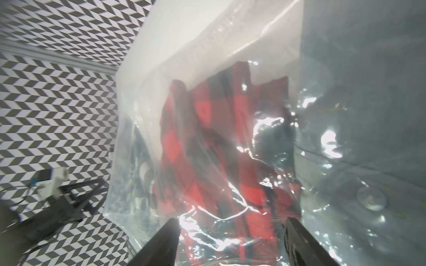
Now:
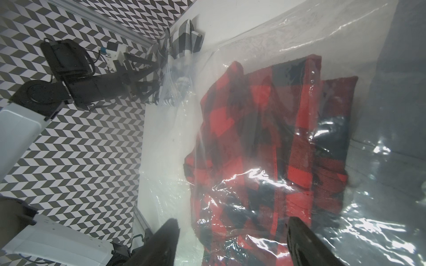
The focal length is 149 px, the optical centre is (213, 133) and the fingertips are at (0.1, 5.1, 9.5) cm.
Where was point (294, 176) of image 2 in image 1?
[248, 195]
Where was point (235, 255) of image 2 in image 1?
out of view
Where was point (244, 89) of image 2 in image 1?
[188, 107]
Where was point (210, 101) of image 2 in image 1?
[163, 124]
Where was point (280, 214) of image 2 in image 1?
[244, 238]
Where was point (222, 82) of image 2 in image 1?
[169, 103]
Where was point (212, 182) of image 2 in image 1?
[176, 212]
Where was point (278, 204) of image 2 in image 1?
[240, 228]
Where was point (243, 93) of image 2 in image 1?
[188, 112]
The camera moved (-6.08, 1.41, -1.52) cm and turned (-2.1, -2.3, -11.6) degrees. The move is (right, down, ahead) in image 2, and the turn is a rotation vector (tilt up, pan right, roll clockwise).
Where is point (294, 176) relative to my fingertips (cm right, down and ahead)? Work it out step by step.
In image 1: (248, 195)
Lens distortion: small
Without the rotation = (248, 195) rotated by (2.1, 2.3, 11.6) degrees = (241, 196)
Disparity in x = 241 - 294 = -53 px
Pixels from centre = 241 - 213 = 28 px
Depth = (focal length × move right - pixels from centre × move ahead) / disparity = (149 × (-6.08) - 28 × (-1.52)) / (-53) = (-905.92 - (-42.56)) / (-53) = -863.36 / (-53) = 16.3 cm
Right of the camera ≈ 8.9 cm
Down from the camera ≈ 4.4 cm
Offset = (right, down, depth) - fingertips = (8.9, 4.4, 16.3) - (0.1, 5.1, 9.5) = (8.8, -0.7, 6.8) cm
Is that point where the fingertips would close? no
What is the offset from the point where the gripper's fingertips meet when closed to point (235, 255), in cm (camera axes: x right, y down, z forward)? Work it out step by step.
In image 1: out of view, so can't triangulate
Depth by eye ≈ 20.4 cm
Right of the camera ≈ 3.0 cm
Down from the camera ≈ 15.6 cm
Offset = (right, down, depth) - fingertips = (3.0, 15.6, 20.4) - (0.1, 5.1, 9.5) = (2.9, 10.5, 10.9) cm
Is that point where the fingertips would close? no
